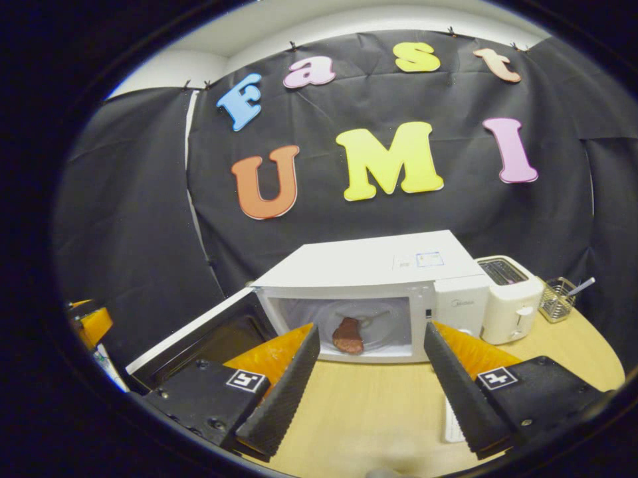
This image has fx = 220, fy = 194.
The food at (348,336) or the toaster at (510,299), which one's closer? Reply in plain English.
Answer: Looks like the toaster.
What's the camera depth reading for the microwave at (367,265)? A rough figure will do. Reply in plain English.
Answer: Looks like 37 cm.
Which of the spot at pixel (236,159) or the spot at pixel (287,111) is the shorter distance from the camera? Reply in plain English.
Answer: Pretty sure it's the spot at pixel (287,111).
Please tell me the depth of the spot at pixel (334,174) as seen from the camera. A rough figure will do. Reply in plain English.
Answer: It's about 74 cm away.
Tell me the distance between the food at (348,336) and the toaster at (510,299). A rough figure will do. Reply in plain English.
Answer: Roughly 36 cm in a straight line.
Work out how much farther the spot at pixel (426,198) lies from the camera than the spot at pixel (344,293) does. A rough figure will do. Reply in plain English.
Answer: Looks like 33 cm.
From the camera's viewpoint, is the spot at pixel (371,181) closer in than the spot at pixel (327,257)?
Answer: No.
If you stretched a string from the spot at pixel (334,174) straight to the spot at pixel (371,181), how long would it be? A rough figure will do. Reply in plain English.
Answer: Approximately 14 cm.
